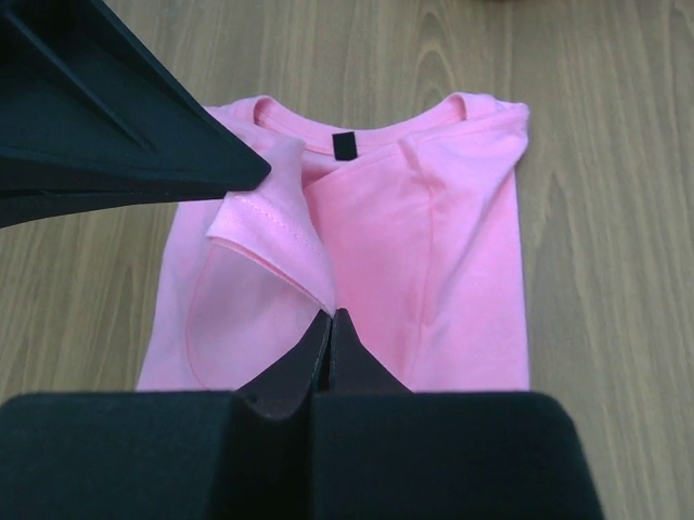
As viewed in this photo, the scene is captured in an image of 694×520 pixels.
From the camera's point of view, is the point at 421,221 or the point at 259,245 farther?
the point at 421,221

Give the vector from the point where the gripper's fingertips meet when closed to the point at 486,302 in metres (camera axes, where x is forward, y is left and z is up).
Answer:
(0.102, -0.086, -0.004)

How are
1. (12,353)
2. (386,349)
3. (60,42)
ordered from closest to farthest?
(60,42)
(386,349)
(12,353)

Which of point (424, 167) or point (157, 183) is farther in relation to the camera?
point (424, 167)

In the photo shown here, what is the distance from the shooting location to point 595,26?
0.979 feet

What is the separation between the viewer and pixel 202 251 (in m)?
0.289

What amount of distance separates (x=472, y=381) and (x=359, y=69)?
0.762 feet

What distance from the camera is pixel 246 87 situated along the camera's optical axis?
0.328 m

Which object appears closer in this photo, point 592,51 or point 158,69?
point 158,69

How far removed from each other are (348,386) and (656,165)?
0.920 ft

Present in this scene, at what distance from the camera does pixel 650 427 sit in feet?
0.751

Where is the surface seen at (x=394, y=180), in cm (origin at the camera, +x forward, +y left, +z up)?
(27.6, -2.9, 5.3)

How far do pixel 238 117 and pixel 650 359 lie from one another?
301mm

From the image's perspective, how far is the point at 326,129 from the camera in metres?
0.303

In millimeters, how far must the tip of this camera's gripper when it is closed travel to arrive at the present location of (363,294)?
116

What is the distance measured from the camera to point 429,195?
26.9 cm

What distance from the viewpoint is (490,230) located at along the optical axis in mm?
259

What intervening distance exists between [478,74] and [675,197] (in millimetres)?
149

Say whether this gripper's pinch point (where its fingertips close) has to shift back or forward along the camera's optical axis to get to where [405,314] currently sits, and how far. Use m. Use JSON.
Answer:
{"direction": "forward", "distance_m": 0.107}

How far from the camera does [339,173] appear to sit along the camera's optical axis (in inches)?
11.01

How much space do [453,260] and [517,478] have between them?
0.766 feet

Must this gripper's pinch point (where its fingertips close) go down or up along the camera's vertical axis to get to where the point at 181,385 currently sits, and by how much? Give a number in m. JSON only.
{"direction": "down", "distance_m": 0.056}

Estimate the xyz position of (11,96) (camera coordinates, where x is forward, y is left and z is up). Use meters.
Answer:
(0.114, 0.091, 0.045)

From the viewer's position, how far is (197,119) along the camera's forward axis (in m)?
0.139

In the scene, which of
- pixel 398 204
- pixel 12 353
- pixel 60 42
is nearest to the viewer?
pixel 60 42

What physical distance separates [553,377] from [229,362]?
19.0 centimetres

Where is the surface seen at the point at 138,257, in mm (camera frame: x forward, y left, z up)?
(302, 149, 4)
